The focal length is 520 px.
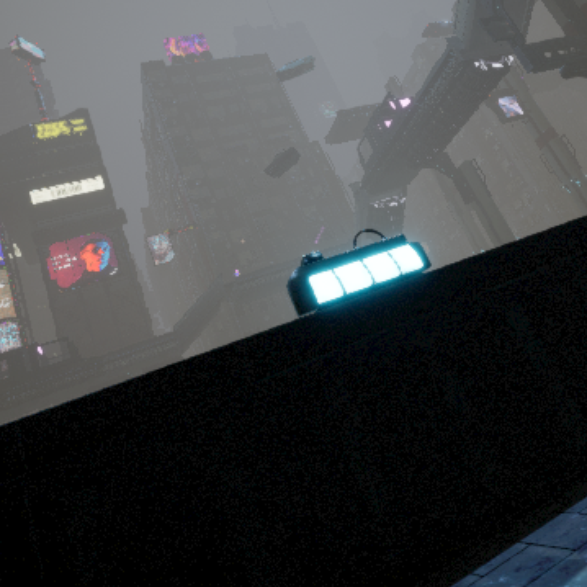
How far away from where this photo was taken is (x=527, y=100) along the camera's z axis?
152 feet

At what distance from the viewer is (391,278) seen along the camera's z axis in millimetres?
4655

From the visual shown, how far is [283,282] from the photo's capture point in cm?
5160

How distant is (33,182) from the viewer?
58377mm

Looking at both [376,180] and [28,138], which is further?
[28,138]

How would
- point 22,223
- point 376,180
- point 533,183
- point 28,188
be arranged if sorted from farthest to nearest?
1. point 533,183
2. point 22,223
3. point 28,188
4. point 376,180

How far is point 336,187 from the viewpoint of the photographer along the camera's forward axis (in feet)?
221

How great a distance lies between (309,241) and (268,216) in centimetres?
578

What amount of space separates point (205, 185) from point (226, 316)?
51.5ft

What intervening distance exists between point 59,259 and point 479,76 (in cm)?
4398

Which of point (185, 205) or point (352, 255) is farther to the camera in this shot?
point (185, 205)

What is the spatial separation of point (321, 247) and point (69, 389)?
101 ft

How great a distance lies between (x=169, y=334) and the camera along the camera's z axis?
4640cm

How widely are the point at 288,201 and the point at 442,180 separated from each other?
19.1 m

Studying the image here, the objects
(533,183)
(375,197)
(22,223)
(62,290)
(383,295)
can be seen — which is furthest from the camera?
(533,183)

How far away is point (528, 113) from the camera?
45802mm

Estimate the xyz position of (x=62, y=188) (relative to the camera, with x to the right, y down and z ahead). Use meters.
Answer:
(-25.52, -12.14, 58.33)

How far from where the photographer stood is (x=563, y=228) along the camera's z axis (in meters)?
5.27

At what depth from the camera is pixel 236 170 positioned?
63160 millimetres

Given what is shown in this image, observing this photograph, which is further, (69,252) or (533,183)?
(533,183)

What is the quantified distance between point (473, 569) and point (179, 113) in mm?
67100

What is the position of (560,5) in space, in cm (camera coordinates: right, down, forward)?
(1584, -1714, 2813)

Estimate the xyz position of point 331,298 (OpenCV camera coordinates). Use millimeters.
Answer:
(326, 1, 4430)
